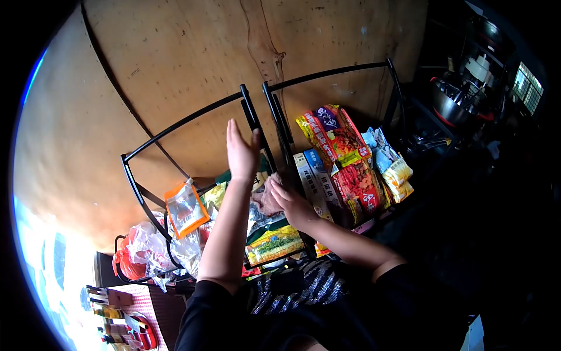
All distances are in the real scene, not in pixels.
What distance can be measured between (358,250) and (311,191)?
251mm

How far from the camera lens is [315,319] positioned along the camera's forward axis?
202 millimetres

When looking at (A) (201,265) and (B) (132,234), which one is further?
(B) (132,234)

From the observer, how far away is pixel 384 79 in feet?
2.102

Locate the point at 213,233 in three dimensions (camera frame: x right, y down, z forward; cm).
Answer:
(-15.4, 10.8, 33.0)

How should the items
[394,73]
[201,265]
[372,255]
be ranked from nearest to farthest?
[201,265]
[372,255]
[394,73]

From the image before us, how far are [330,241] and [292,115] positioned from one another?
0.441 meters

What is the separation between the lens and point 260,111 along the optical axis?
55.2 cm

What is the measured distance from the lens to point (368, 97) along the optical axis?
2.303 ft

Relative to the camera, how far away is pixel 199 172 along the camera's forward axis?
0.637 m

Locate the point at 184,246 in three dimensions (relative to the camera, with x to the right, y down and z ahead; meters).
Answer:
(-0.350, 0.221, 0.496)

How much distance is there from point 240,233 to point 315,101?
524 millimetres

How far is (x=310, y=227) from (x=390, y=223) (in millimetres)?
1261

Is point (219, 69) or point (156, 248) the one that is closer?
point (219, 69)

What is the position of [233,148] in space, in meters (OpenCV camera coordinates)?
(-0.120, -0.069, 0.369)

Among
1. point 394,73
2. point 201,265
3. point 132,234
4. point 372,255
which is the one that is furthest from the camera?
point 132,234

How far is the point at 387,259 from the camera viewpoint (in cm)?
34.4

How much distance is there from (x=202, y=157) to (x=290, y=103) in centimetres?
36.8

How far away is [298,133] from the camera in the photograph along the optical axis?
730 millimetres

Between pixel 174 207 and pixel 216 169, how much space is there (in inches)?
8.92

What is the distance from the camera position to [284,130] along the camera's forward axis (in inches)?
18.00

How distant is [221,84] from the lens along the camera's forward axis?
1.399ft

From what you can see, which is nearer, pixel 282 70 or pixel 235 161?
pixel 235 161
